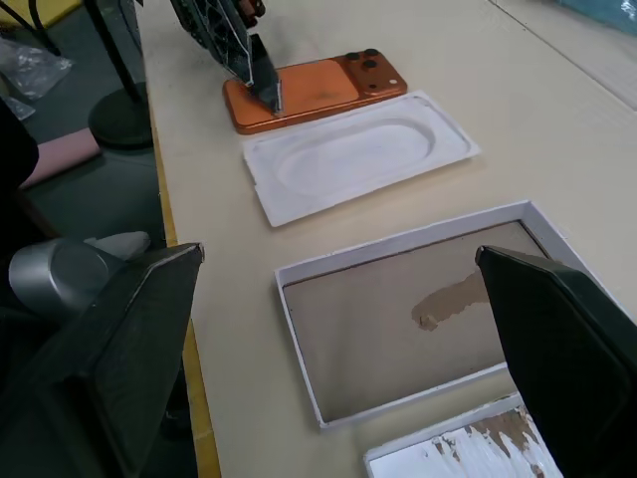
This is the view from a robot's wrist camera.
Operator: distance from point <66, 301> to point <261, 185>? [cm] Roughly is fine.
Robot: Close to 22 centimeters.
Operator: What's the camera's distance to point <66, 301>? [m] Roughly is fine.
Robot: It's roughly 0.35 meters from the lens.
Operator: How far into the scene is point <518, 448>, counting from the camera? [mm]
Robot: The depth is 176 millimeters.
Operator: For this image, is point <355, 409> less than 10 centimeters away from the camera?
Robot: no
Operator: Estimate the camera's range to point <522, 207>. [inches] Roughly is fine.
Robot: The depth is 10 inches.
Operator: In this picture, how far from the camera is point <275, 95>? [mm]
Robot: I'd estimate 325 millimeters.
